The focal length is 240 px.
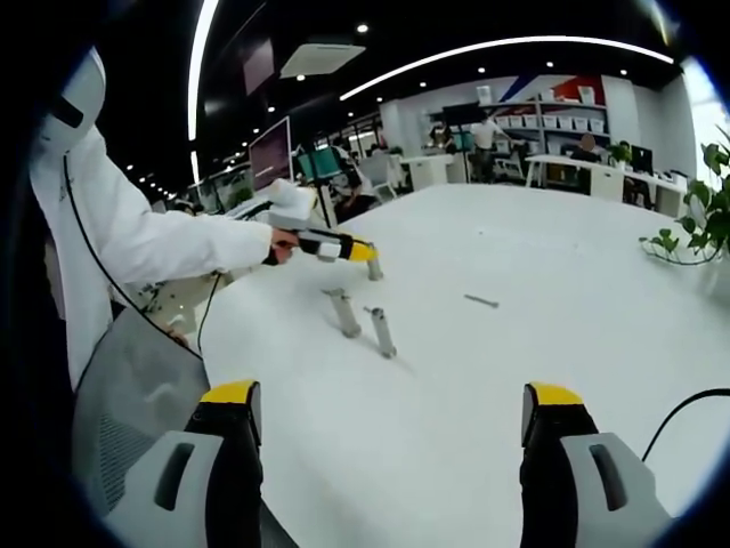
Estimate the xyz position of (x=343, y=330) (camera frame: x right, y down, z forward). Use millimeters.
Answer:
(-47, 66, 305)

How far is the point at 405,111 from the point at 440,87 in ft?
3.748

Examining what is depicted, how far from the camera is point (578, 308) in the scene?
24.0 cm

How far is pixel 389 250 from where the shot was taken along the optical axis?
1.720 ft

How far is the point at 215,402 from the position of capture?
0.101 meters

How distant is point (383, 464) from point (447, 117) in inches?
169.84

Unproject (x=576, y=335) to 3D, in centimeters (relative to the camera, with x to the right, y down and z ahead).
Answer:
(23.0, 6.5, 20.9)

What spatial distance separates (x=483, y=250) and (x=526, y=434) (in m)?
0.387

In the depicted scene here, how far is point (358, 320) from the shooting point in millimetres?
335

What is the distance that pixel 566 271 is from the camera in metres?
0.315

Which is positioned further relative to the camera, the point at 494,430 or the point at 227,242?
the point at 227,242

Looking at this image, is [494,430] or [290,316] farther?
[290,316]

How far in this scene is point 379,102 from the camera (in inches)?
195.10

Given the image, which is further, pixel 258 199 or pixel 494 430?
pixel 258 199

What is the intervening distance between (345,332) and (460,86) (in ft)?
20.377

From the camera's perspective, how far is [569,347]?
0.656 feet

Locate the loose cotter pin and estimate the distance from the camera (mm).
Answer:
(481,303), 307 mm

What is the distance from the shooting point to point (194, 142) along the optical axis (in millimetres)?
3162
